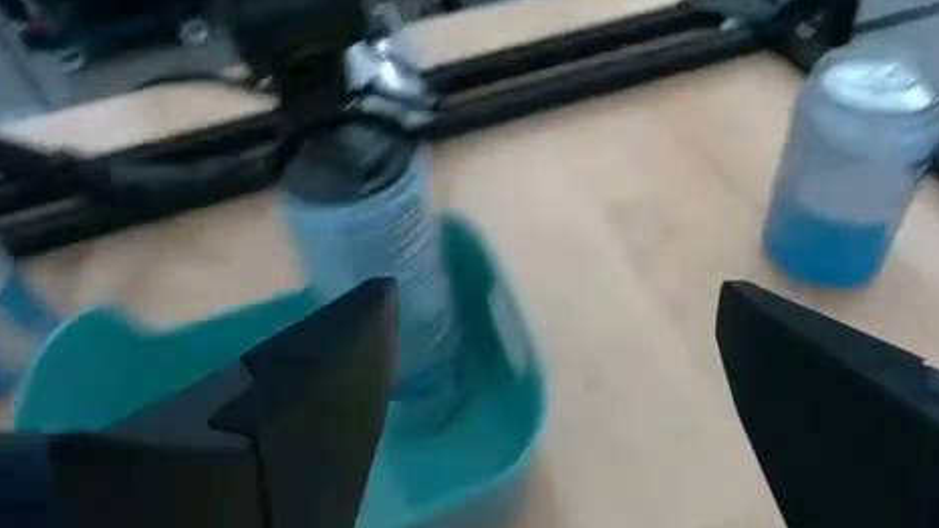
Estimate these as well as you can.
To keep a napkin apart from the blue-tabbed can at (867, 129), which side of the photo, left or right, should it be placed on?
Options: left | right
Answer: left
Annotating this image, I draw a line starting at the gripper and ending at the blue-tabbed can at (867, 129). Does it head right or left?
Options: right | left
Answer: right
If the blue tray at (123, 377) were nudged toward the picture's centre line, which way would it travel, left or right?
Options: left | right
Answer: right
